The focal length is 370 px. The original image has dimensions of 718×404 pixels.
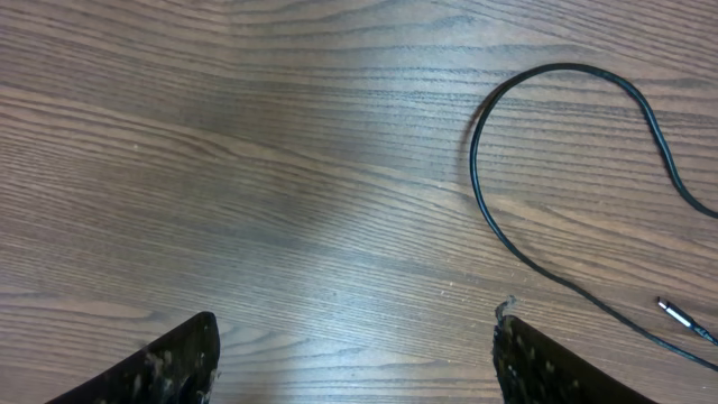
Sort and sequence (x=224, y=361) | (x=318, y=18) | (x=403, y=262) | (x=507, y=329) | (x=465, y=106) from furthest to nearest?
(x=224, y=361), (x=403, y=262), (x=465, y=106), (x=318, y=18), (x=507, y=329)

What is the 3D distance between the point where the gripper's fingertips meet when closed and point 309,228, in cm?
20.2

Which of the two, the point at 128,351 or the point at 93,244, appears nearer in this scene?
the point at 93,244

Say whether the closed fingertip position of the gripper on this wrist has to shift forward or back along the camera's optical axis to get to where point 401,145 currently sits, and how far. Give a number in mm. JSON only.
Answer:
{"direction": "forward", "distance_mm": 182}

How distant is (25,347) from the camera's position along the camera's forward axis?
312 mm

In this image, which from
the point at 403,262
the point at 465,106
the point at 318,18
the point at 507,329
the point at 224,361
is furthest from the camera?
the point at 224,361

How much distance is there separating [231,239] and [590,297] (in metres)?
0.315

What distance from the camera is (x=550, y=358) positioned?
0.228 ft

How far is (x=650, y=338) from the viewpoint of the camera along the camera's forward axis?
0.337 m

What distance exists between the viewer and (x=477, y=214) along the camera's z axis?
29.6cm

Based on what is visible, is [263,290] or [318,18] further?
[263,290]

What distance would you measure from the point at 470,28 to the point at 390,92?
0.232 feet

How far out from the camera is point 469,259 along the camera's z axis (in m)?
0.307

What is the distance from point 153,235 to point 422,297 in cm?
22.7

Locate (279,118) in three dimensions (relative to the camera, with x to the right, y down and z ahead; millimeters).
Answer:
(-59, -62, 268)

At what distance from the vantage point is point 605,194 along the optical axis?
29.5 cm

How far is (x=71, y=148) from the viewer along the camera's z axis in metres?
0.267

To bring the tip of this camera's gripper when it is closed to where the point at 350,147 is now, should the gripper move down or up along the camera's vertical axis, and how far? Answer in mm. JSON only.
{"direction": "up", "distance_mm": 75}

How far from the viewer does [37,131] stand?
0.862ft

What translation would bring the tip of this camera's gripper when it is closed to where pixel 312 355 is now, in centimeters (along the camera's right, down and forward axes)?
(-4.2, 10.3, 23.2)

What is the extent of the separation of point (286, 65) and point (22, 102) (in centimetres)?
19.0

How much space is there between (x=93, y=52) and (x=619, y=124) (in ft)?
1.276

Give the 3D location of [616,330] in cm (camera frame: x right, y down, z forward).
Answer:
(23.7, 11.8, 33.4)

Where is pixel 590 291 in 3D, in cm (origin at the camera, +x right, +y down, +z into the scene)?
(20.5, 7.8, 32.1)

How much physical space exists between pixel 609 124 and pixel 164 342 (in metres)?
0.323

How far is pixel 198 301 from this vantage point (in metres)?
0.307

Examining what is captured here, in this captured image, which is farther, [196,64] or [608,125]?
[608,125]
